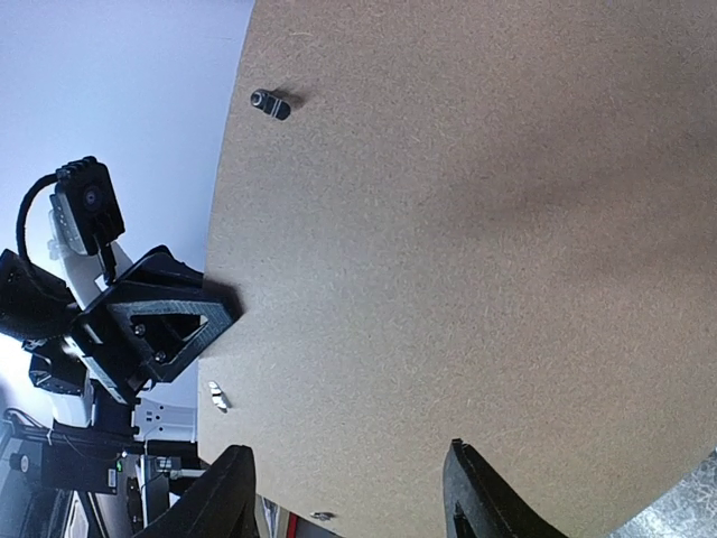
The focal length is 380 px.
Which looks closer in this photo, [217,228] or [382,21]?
[382,21]

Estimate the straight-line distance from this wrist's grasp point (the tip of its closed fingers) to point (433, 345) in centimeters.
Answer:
8.0

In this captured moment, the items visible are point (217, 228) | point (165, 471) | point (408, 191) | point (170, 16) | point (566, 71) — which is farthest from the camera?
point (165, 471)

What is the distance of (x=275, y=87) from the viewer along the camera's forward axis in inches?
5.29

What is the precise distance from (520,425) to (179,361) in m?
0.19

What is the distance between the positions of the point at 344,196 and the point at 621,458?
189 mm

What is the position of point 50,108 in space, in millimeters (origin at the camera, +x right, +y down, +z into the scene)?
(-544, -296, 512)

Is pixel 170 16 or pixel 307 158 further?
pixel 170 16

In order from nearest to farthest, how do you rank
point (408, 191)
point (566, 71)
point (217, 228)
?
1. point (566, 71)
2. point (408, 191)
3. point (217, 228)

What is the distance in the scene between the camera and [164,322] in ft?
0.70

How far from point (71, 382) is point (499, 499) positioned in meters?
0.35

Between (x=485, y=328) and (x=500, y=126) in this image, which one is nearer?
(x=500, y=126)

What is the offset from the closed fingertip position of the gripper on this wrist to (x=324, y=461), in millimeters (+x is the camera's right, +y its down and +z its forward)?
(-17, 77, 143)

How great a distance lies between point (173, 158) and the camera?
62.7cm

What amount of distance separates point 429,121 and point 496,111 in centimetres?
2.3

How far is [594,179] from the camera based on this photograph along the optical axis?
109 mm

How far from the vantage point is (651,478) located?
5.66 inches

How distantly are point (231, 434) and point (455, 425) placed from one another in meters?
0.18

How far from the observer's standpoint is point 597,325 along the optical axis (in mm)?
130

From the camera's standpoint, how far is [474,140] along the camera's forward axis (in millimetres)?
119

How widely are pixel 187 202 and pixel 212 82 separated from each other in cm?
22.6

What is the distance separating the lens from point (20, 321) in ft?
0.68

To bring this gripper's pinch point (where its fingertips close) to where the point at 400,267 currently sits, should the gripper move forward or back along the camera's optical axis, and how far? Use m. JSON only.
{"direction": "forward", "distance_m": 0.058}

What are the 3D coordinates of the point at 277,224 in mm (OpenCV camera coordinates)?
(-31, -19, 163)

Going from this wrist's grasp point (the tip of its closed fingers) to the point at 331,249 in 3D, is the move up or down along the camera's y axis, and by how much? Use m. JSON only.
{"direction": "up", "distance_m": 0.060}

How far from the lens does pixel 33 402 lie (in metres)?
0.65

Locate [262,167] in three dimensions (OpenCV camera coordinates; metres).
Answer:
(-0.035, -0.042, 0.152)
